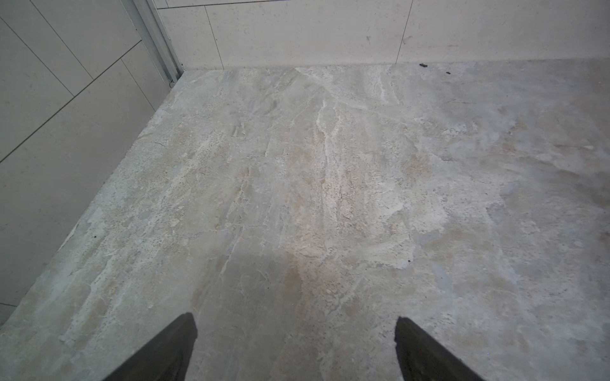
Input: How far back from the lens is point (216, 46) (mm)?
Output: The distance between the lens and point (216, 46) is 350 millimetres.
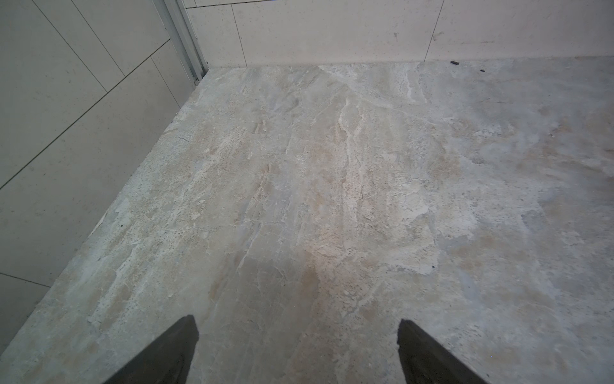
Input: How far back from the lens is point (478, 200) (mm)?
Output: The distance between the lens and point (478, 200) is 184 millimetres.
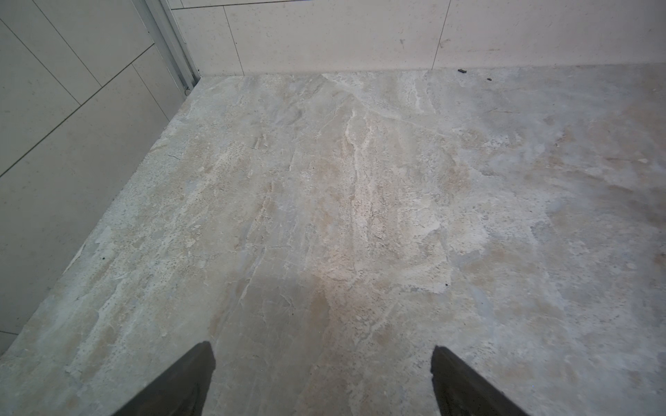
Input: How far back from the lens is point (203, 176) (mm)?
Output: The distance between the lens and point (203, 176) is 246 millimetres.
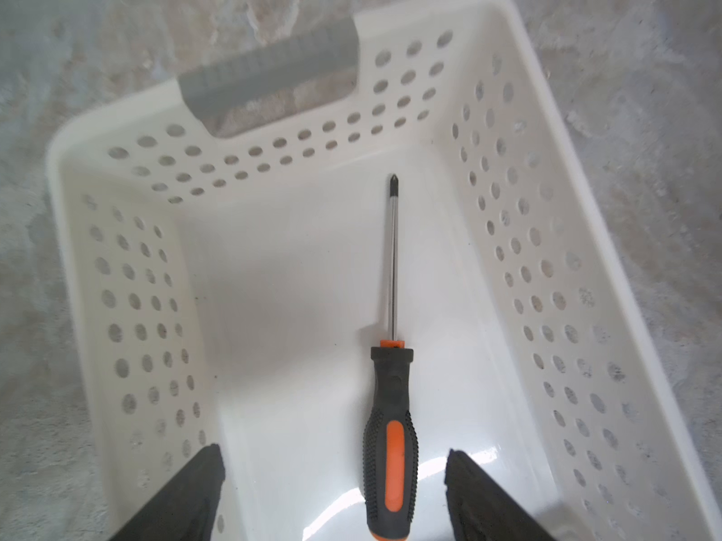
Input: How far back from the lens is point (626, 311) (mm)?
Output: The distance between the lens and point (626, 311) is 126 millimetres.
